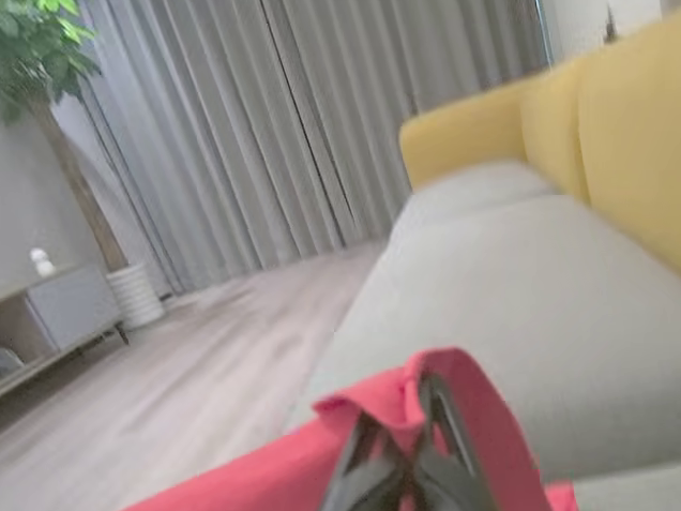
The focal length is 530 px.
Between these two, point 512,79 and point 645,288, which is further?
point 512,79

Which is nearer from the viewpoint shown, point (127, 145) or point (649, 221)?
point (649, 221)

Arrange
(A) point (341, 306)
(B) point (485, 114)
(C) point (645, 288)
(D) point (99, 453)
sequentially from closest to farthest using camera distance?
(C) point (645, 288)
(D) point (99, 453)
(A) point (341, 306)
(B) point (485, 114)

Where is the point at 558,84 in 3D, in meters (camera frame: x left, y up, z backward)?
(-0.626, 0.489, -1.549)

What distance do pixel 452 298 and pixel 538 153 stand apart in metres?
1.495

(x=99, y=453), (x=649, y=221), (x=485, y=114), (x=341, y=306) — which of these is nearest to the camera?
(x=649, y=221)

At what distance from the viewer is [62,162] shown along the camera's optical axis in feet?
10.642

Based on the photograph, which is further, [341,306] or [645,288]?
[341,306]

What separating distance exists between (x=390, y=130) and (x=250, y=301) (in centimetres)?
141.7

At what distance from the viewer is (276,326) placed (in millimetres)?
2384

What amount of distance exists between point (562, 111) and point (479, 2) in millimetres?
2098

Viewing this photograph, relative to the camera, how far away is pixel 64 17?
325.1 centimetres

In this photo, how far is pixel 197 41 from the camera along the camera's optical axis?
144.19 inches

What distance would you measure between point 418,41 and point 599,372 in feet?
10.529

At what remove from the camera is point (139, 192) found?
397.2cm

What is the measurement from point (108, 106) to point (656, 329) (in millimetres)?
3973

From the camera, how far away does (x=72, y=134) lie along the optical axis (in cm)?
373.8

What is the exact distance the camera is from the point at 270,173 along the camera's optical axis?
12.312 feet

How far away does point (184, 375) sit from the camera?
213.2 cm

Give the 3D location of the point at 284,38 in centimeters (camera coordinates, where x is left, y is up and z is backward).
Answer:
(32.6, 130.4, -354.4)

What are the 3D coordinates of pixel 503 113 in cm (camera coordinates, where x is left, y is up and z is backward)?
(-77.6, 66.8, -256.9)

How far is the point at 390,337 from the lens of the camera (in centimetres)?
73.4

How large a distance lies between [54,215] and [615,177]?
3.149m
